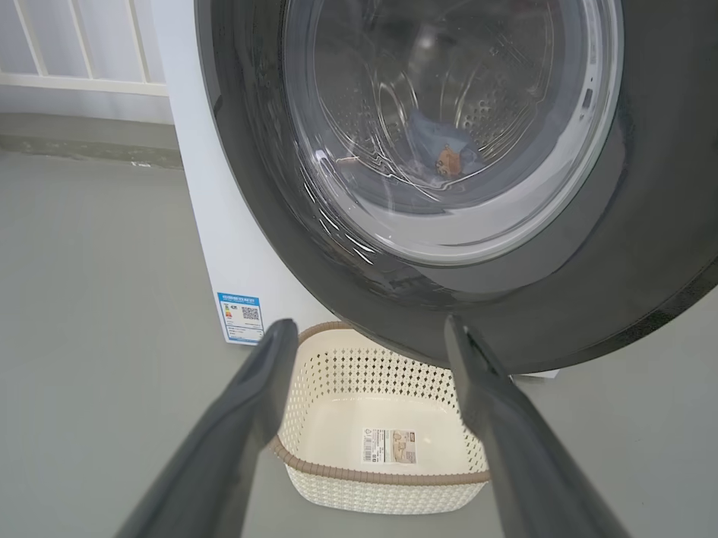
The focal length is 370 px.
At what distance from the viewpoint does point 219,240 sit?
51.0 cm

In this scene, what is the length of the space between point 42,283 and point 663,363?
3.967ft

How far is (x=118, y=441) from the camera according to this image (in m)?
0.506

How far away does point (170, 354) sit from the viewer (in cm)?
62.5

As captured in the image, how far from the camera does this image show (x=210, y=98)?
0.379 meters

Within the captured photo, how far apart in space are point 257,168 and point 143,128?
94.8 cm

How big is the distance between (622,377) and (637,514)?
9.83 inches

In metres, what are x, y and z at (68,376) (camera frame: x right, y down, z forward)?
(-0.442, 0.164, 0.577)

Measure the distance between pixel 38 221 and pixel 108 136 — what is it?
32.5cm

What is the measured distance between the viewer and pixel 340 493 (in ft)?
1.263

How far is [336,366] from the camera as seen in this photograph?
22.00 inches

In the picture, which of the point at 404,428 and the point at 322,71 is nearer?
the point at 322,71

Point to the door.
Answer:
(656,226)

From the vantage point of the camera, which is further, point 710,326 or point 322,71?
point 710,326

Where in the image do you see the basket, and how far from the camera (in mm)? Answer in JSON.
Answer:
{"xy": [384, 475], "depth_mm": 351}

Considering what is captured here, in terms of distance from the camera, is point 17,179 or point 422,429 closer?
point 422,429

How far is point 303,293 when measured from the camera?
1.800 feet

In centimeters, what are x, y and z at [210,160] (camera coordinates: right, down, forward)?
(-17.4, -12.7, 44.0)

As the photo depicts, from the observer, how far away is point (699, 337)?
28.90 inches
